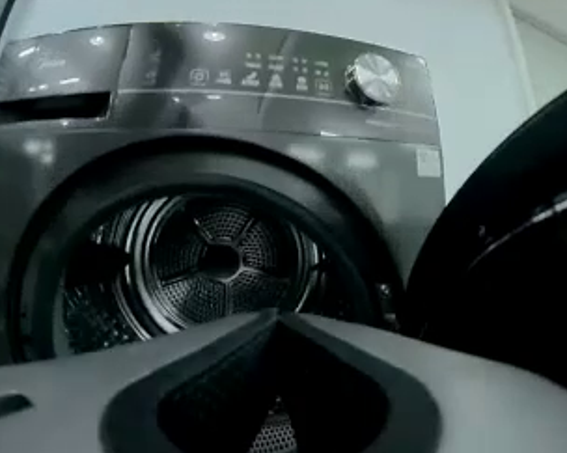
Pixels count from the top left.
(1) How far does the spot at pixel column 34, row 217 lie from the point of view of this shot?
Solution: 24.5 cm.
(2) What's the distance from my viewpoint to the spot at pixel column 32, row 30?
Solution: 110.1 cm.
(3) In terms of distance to the camera, which is greater: the spot at pixel column 129, row 230 or the spot at pixel column 263, row 174?
Solution: The spot at pixel column 129, row 230.
(4) Camera-wise, the spot at pixel column 166, row 260 or the spot at pixel column 41, row 304, which is closer?
Solution: The spot at pixel column 41, row 304.
(5) From the viewpoint of this shot, is the spot at pixel column 271, row 168 under 20 cm away?
Solution: No.
(6) How distant is the spot at pixel column 34, row 217 from the spot at pixel column 271, row 168?
Solution: 26.4 cm.
